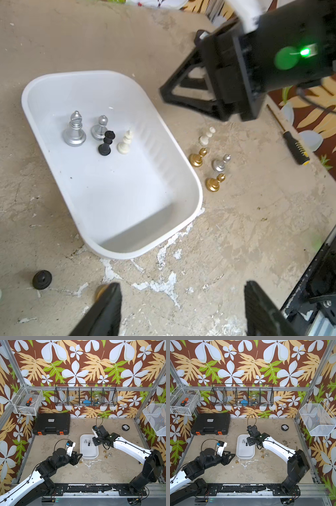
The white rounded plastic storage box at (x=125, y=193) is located 24.6 centimetres from the end effector's fingertips.
